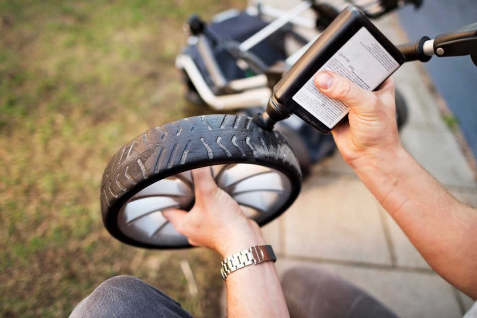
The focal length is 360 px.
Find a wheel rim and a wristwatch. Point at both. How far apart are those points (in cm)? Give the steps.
Wheel rim: pixel (180, 195), depth ≈ 46.9 cm
Wristwatch: pixel (247, 259), depth ≈ 38.1 cm
Difference across the image ≈ 10.3 cm
Depth difference = 46.9 − 38.1 = 8.8 cm
Straight-line distance = √(difference across the image² + depth difference²) = √(10.3² + 8.8²) = 13.5 cm
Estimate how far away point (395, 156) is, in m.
0.423
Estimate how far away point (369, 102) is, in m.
0.380
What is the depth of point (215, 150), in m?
0.368
